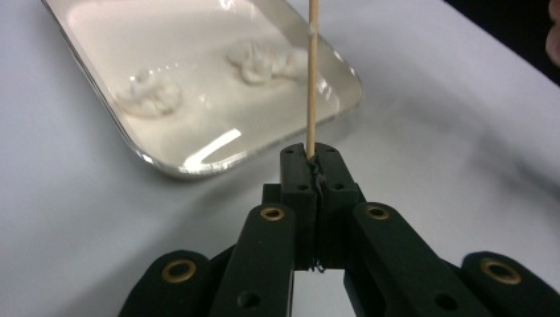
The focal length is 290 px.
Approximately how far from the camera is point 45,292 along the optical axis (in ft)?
0.31

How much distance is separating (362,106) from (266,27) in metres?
0.10

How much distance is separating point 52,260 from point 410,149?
8.14 inches

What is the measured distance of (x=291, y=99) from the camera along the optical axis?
0.18 metres

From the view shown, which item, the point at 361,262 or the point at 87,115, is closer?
the point at 361,262

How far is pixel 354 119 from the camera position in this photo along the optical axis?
0.20 m

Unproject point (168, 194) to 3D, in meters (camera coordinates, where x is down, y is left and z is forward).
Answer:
(0.016, 0.049, 0.126)

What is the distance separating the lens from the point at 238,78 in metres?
0.18

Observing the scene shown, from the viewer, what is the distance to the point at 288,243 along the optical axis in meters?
0.06

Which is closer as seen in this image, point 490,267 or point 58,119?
point 490,267

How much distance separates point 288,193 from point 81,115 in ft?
0.37

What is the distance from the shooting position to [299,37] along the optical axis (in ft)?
0.69

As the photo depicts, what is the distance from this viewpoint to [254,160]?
0.497ft

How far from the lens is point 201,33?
19.1 cm

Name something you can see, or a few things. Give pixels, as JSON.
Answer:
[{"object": "wooden skewer", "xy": [313, 79]}]

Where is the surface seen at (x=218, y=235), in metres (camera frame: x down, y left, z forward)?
(0.034, 0.026, 0.124)

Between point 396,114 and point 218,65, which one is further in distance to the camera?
point 396,114

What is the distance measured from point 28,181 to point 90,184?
21mm
